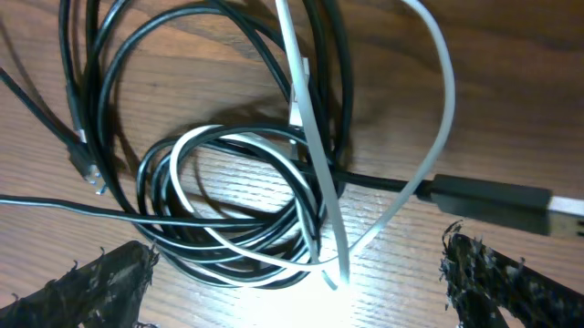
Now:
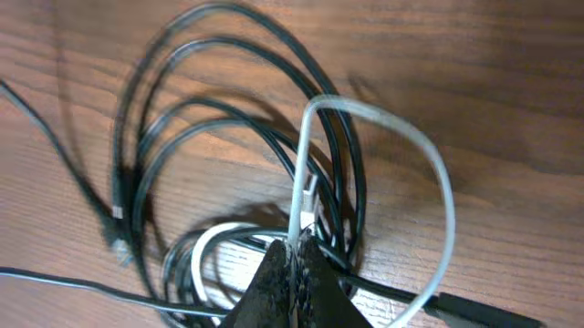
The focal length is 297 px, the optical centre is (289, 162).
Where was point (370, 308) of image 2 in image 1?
[356, 210]
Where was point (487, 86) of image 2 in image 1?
out of view
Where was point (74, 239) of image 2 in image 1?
[36, 159]
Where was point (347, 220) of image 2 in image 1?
[332, 120]
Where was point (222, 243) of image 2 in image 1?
[201, 152]
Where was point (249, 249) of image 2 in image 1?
[230, 154]
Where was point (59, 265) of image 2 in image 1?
[26, 188]
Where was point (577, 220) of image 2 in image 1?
[583, 104]
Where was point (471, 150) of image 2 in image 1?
[474, 29]
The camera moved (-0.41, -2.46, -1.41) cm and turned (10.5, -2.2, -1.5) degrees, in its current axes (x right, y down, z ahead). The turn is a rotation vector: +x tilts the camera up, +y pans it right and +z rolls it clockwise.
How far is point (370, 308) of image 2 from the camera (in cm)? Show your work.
In image 1: (356, 210)
Lens distortion: small
Without the rotation = (356, 210) rotated by (-10.5, 2.2, 1.5) degrees = (370, 271)
Parallax in y = 271 - 308 = -37 px
Pixels from centre = 271 - 162 = 109 px
Depth = (focal length · move down - pixels from centre · move ahead) / parallax = (297 · (-2.46) - 109 · (-1.41)) / (-37) = (-730.62 - (-153.69)) / (-37) = -576.93 / (-37) = 15.6 cm
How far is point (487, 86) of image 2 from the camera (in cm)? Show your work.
In image 1: out of view, so can't triangulate
Depth ≈ 13.9 cm
